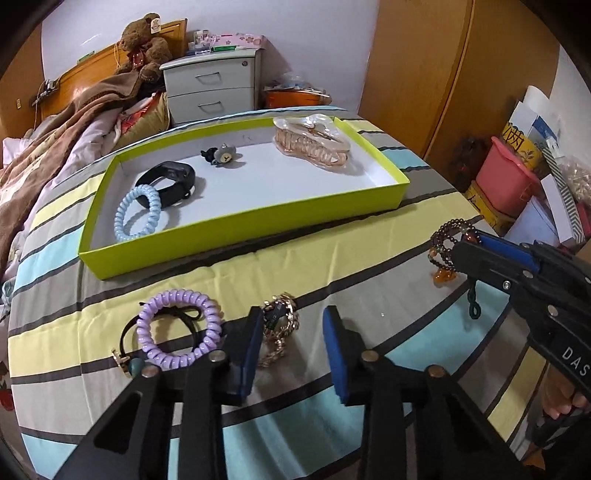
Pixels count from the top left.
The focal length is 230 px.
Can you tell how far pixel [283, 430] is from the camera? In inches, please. 3.8 inches
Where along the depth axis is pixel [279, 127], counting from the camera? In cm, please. 21.4 centimeters
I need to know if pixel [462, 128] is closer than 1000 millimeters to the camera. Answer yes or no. Yes
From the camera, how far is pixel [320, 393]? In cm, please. 11.0 centimeters
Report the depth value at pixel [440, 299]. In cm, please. 15.0 centimeters
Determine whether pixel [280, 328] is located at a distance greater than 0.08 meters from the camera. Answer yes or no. Yes
